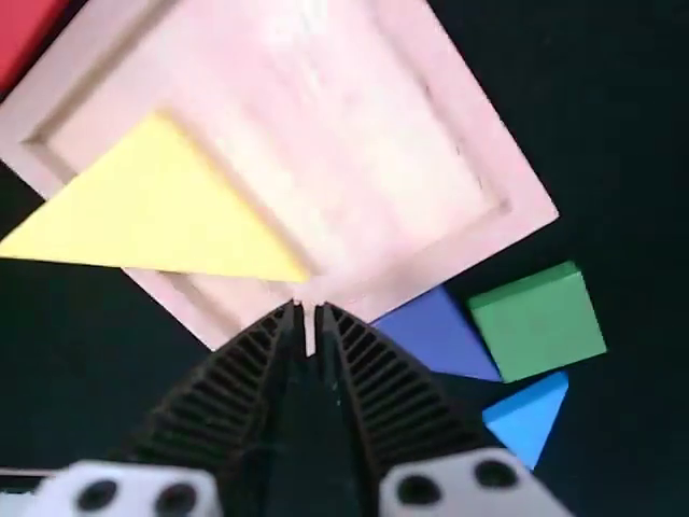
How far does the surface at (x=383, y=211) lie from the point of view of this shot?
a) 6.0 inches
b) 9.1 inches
a
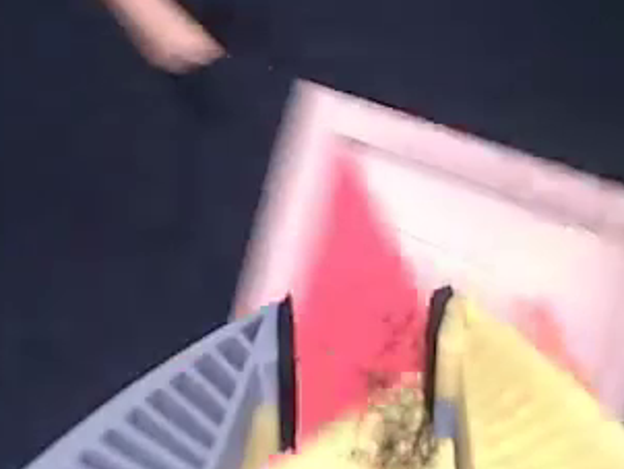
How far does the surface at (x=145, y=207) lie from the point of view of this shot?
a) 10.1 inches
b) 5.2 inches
a
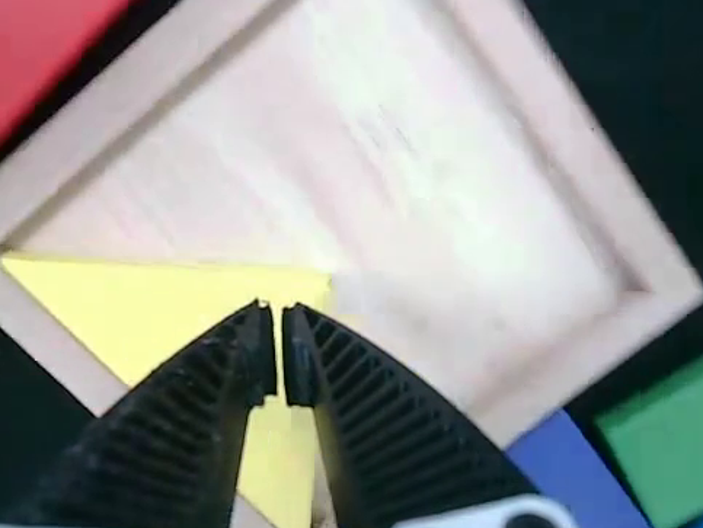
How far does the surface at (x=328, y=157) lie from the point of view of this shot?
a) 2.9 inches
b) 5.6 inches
b
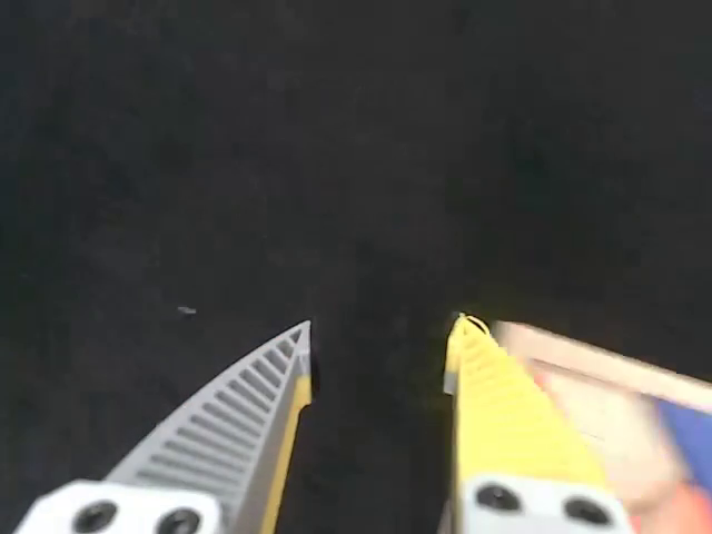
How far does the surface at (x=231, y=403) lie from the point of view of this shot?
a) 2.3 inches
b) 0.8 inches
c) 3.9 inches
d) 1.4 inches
c
